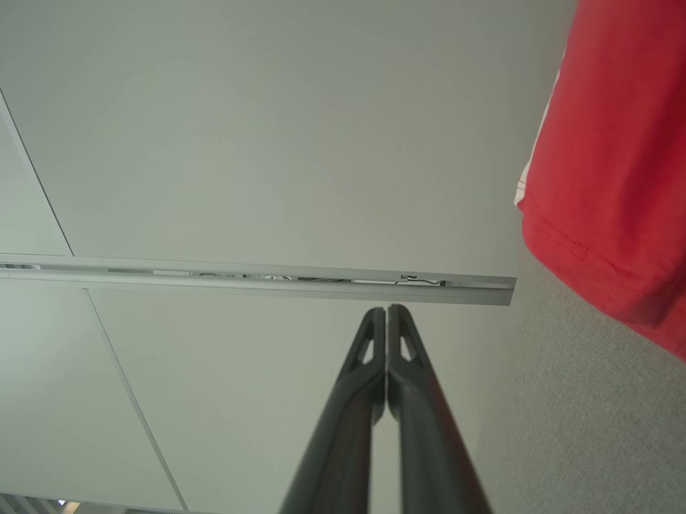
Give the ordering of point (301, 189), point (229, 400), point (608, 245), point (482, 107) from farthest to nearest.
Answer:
point (229, 400) > point (301, 189) > point (482, 107) > point (608, 245)

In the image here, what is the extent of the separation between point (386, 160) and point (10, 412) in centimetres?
147.6

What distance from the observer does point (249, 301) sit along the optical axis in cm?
84.7

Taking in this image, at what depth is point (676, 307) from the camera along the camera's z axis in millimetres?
102

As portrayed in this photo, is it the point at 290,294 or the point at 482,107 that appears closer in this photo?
the point at 482,107

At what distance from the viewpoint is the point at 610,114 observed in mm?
128

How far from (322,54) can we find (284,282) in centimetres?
45.2

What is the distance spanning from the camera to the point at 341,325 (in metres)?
0.83

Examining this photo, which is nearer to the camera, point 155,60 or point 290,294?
point 155,60

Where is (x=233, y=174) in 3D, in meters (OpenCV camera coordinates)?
(-0.212, -0.159, 0.724)

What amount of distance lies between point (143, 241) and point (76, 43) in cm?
37.0

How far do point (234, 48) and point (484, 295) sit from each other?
2.182ft

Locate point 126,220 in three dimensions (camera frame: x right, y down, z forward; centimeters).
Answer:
(-45.9, -7.5, 80.2)

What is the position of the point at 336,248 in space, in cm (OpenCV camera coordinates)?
(-1.4, -1.9, 75.8)

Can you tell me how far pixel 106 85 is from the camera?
2.233 feet

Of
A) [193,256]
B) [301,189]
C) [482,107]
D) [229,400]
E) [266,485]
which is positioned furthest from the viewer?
[266,485]

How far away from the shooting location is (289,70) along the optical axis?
2.076ft

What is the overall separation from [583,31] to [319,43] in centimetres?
54.0

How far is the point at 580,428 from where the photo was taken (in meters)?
0.23

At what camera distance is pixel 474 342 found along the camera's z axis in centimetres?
79.7

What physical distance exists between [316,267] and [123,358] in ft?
2.05

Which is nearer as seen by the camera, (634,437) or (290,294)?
(634,437)

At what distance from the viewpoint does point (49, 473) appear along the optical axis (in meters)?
1.35
